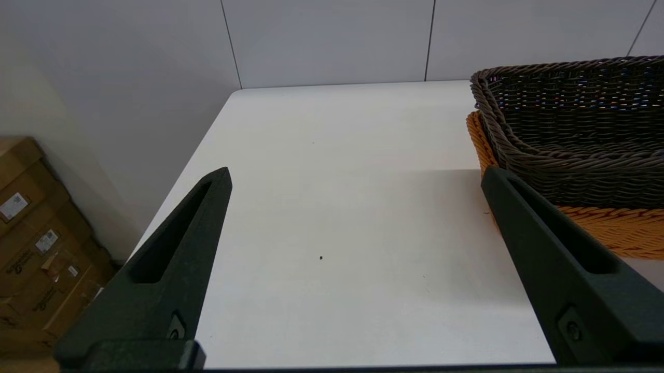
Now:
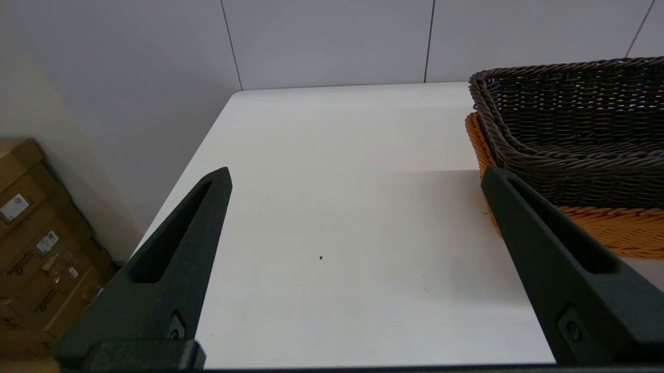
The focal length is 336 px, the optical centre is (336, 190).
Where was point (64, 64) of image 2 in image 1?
[62, 62]
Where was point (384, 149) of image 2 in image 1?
[384, 149]
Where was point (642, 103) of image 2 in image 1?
[645, 102]
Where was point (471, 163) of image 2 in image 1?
[473, 163]
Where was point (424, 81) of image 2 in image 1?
[425, 79]
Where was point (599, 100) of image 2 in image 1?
[602, 99]
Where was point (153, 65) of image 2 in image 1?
[153, 63]
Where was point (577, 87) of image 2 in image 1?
[579, 86]
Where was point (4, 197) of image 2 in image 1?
[3, 195]
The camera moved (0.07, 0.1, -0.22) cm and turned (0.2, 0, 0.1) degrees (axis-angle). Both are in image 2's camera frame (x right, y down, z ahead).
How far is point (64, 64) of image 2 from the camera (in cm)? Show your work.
In image 1: (62, 62)
Lens distortion: small
With the camera's turn undone = (62, 62) rotated by (-0.2, 0, -0.1) degrees = (62, 64)
Disparity in x = 62 - 64 = -2 px, too small to triangulate
Depth by eye: about 71.3 cm
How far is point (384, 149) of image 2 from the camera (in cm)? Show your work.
In image 1: (384, 149)
Lens distortion: small
With the camera's turn undone = (384, 149) rotated by (-0.2, 0, -0.1) degrees = (384, 150)
Disparity in y = 150 - 149 = 1 px, too small to triangulate
Depth by eye: about 53.2 cm
